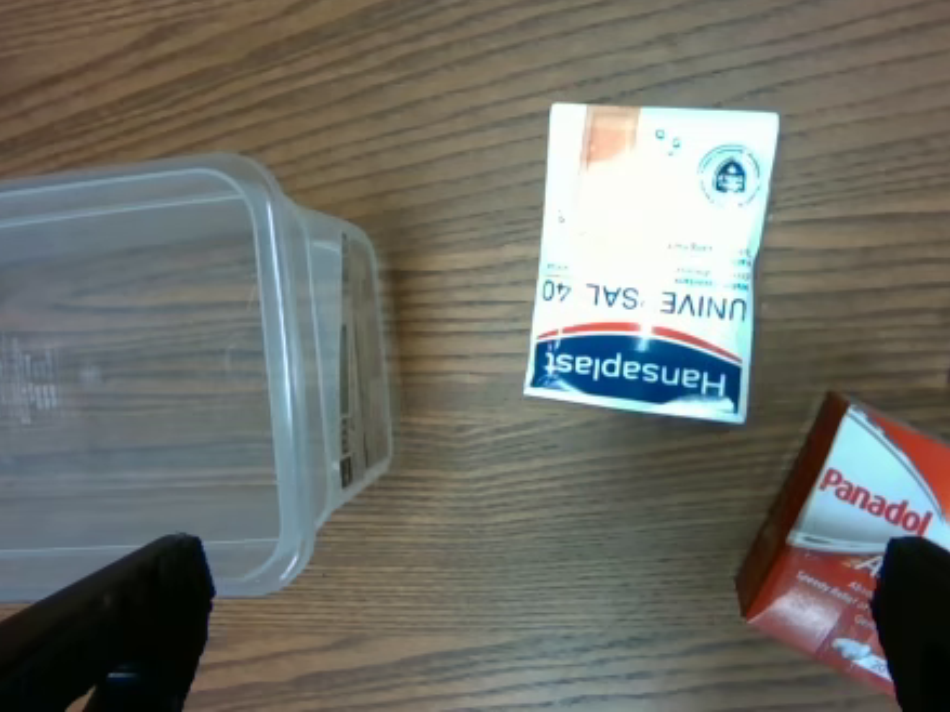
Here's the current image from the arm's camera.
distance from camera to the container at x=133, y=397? About 32.8 cm from the camera.
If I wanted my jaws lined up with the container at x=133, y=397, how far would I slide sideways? Around 18.9 cm to the left.
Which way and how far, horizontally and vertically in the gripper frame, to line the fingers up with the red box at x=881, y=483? The in-plane displacement from the gripper axis to the red box at x=881, y=483 amounts to 11.9 cm to the right and 7.9 cm down.
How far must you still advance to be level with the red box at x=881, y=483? 12.3 cm forward.
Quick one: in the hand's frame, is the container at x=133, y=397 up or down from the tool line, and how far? The gripper's vertical error to the container at x=133, y=397, expressed in its own frame, is 9.8 cm down.
